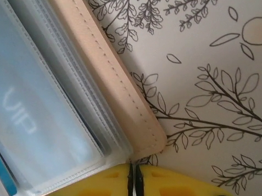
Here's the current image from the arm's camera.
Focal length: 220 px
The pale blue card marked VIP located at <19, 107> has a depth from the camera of 0.105 m.
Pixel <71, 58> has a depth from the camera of 0.090 m.
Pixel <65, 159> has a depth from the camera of 0.101 m.
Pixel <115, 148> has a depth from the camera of 0.093 m.
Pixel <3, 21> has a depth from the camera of 0.099 m.
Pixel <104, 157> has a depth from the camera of 0.096 m.
